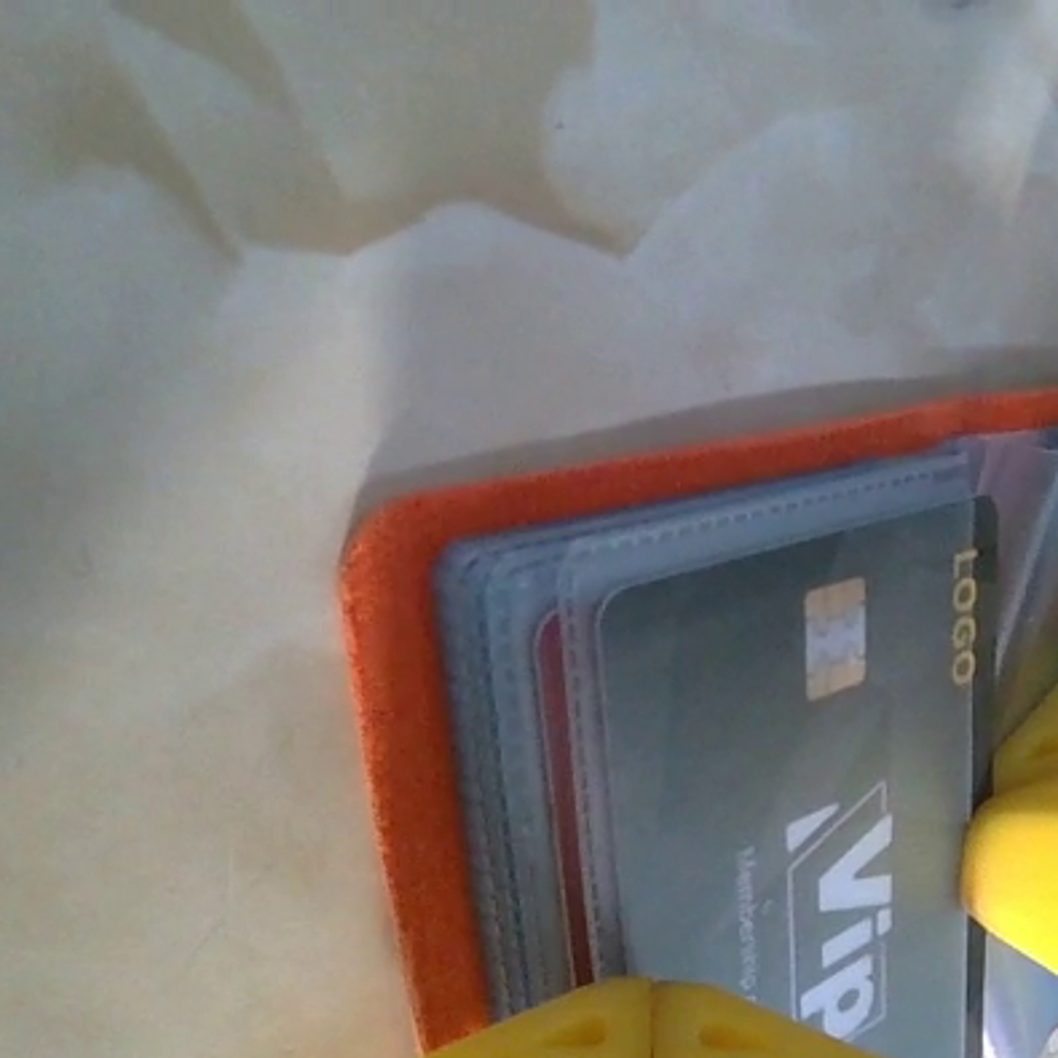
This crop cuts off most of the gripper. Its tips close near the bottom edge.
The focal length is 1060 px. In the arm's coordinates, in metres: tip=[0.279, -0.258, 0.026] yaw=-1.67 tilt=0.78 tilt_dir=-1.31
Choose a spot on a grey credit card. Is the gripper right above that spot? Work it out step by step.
Grey credit card: pixel (783, 778)
Where the gripper would land: (563, 982)
Gap right in the picture ~ 0.018 m
Gap up in the picture ~ 0.020 m
Picture right, in the arm's axes = (cos(yaw), sin(yaw)) = (cos(-1.67), sin(-1.67)) = (-0.099, -0.995)
Picture up, in the arm's axes = (-sin(yaw), cos(yaw)) = (0.995, -0.099)
Move = gap right * picture right + gap up * picture up = 0.018 * (-0.099, -0.995) + 0.020 * (0.995, -0.099) = (0.018, -0.020) m
Goal = tip + move = (0.279, -0.258) + (0.018, -0.020) = (0.297, -0.278) m
Distance to move = sqrt(0.018**2 + (-0.020)**2) = 0.027 m
Lined up (within 0.02 m)? 0.027 >= 0.02, so no
